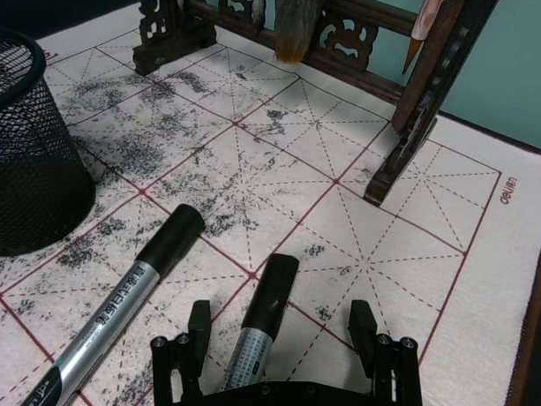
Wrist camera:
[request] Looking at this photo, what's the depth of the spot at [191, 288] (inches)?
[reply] 7.8 inches.
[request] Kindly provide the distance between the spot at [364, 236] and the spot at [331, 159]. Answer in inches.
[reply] 2.9 inches.
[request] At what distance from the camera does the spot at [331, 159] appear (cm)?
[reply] 27.7 centimetres.
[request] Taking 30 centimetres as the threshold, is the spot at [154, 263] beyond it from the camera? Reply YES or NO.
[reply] NO.
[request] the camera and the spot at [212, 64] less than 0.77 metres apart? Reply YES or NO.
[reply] YES.
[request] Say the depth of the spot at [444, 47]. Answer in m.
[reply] 0.201 metres.
